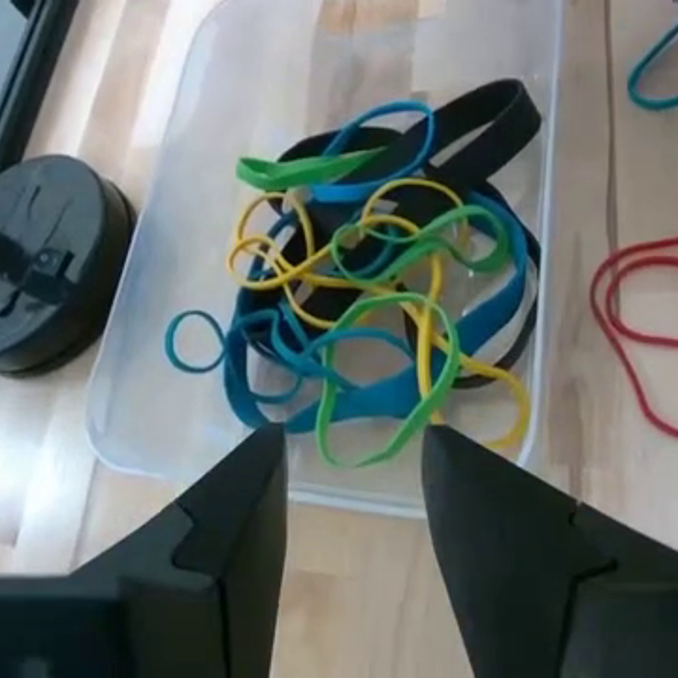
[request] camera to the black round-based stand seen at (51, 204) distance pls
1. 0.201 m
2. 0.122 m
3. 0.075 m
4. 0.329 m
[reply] 4
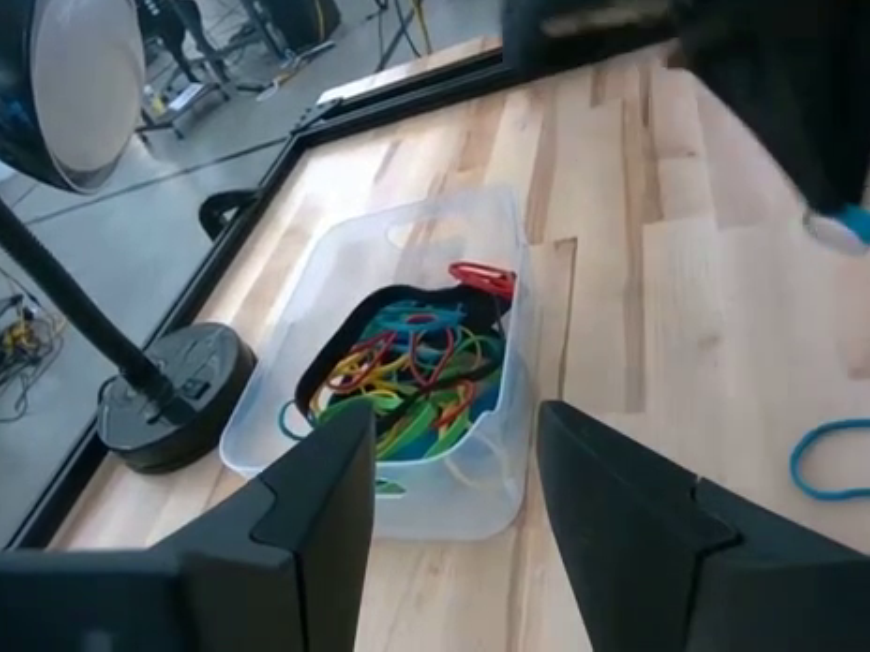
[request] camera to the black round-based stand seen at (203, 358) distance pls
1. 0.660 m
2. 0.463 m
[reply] 2
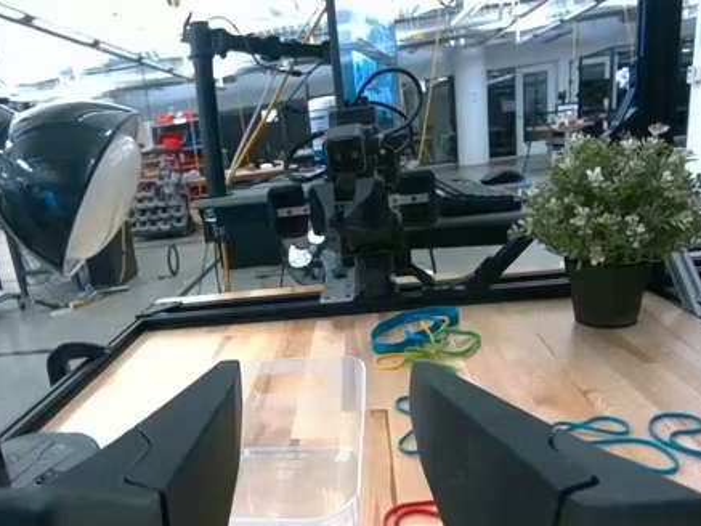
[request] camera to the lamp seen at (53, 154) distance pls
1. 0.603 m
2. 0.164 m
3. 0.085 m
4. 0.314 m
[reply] 4
